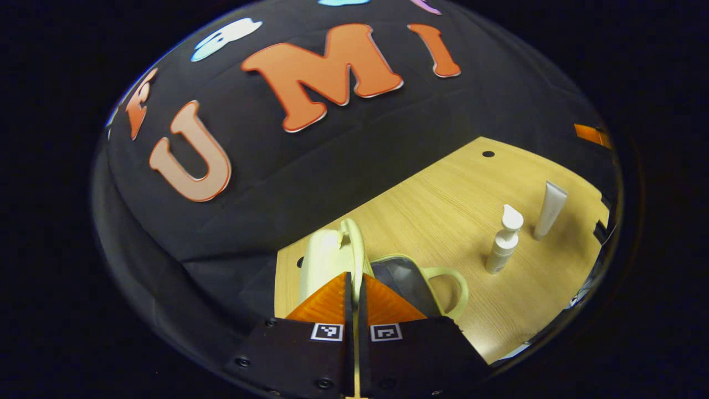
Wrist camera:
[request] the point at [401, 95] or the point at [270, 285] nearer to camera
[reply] the point at [401, 95]
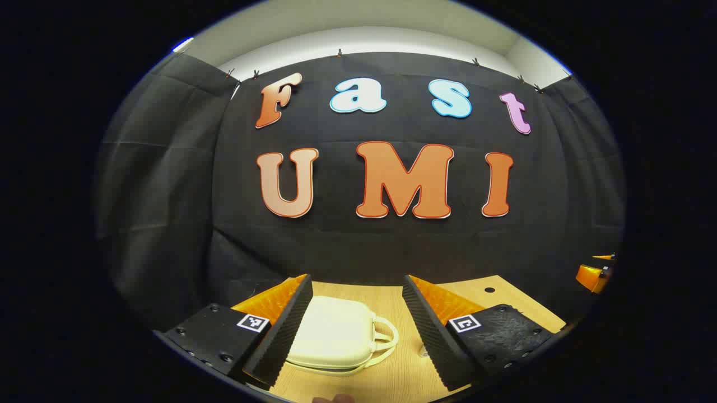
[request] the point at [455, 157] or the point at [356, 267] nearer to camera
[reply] the point at [455, 157]
